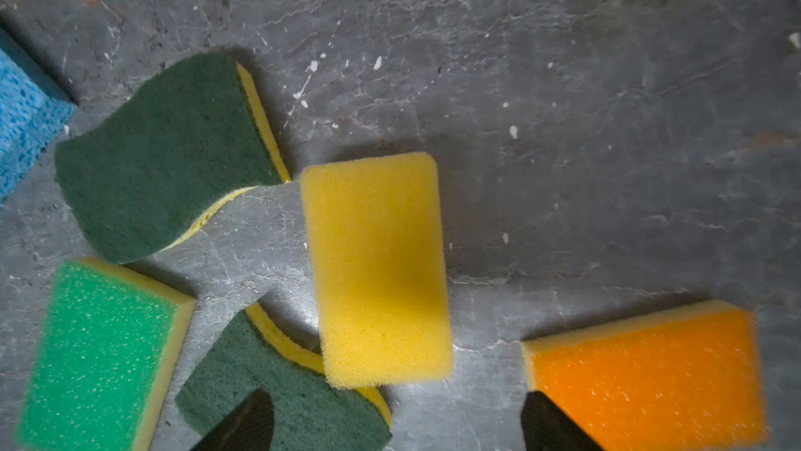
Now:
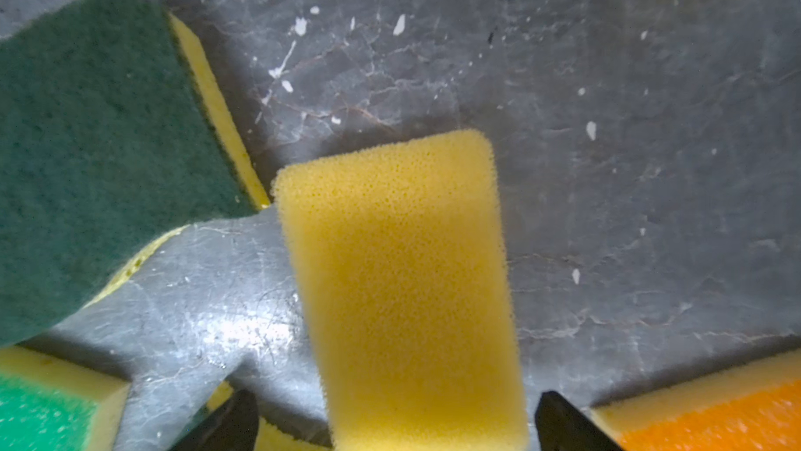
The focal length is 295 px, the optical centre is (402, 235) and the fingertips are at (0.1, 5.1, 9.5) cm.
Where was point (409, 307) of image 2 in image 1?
[377, 262]
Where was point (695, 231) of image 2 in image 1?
[598, 207]
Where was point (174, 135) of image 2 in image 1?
[235, 133]
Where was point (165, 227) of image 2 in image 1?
[227, 189]
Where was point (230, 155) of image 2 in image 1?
[267, 146]
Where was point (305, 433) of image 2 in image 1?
[309, 344]
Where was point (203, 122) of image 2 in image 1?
[252, 126]
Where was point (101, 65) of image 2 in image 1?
[198, 93]
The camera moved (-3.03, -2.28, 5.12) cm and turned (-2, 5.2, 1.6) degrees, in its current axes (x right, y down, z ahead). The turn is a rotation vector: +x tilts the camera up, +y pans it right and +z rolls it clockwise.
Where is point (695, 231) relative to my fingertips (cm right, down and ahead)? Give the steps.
Match in image 1: (598, 207)
Lens distortion: small
Corrected for the turn = (598, 207) rotated by (2, -5.2, -1.6) degrees = (561, 193)
Disparity in x = 561 - 695 = -134 px
Pixels from centre = 561 - 402 = 159 px
Depth = (focal length * move right - pixels from centre * move ahead) / disparity = (295 * (-3.03) - 159 * 5.12) / (-134) = (-893.85 - 814.08) / (-134) = -1707.93 / (-134) = 12.7 cm
Right of the camera = (x - centre x) * depth / focal length = (695 - 402) * 12.7 / 295 = 12.6 cm
Down from the camera = (y - centre y) * depth / focal length = (231 - 235) * 12.7 / 295 = -0.2 cm
Offset = (right, down, depth) - fingertips = (12.6, -0.2, 12.7) - (0.1, 5.1, 9.5) = (12.5, -5.3, 3.2) cm
Between the fingers? no
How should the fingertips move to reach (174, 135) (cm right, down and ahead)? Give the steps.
Match in image 1: (235, 133)
Lens distortion: small, but non-square pixels can throw off triangulation
Depth by eye: about 9.0 cm
Right of the camera: about -7.0 cm
Down from the camera: about -2.9 cm
Offset = (right, down, depth) - fingertips = (-7.0, -2.9, 9.0) - (0.1, 5.1, 9.5) = (-7.1, -8.0, -0.5) cm
Between the fingers? no
